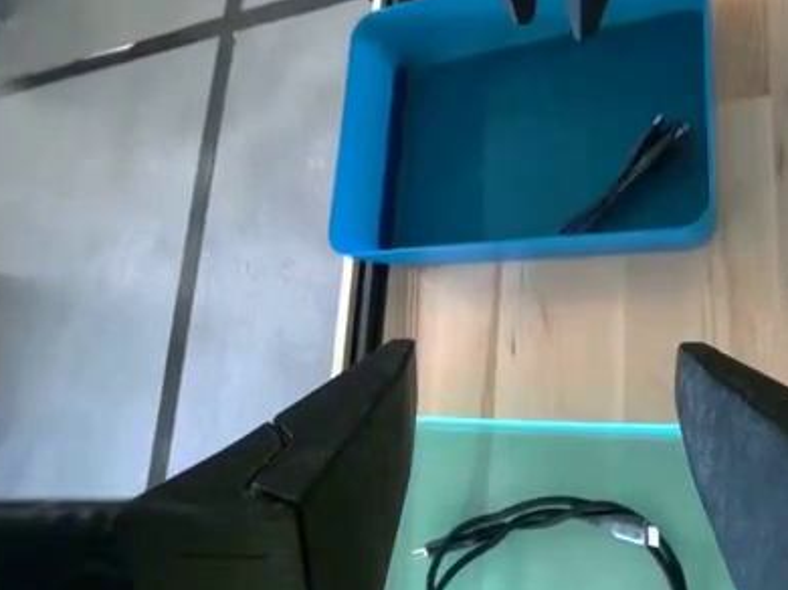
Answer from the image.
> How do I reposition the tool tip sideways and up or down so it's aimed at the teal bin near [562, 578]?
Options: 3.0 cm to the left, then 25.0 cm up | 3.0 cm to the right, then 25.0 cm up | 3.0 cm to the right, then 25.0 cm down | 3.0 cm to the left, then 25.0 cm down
3.0 cm to the right, then 25.0 cm down
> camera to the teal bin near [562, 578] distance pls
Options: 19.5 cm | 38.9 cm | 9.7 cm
38.9 cm
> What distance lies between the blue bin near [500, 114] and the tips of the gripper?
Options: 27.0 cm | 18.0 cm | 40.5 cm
40.5 cm
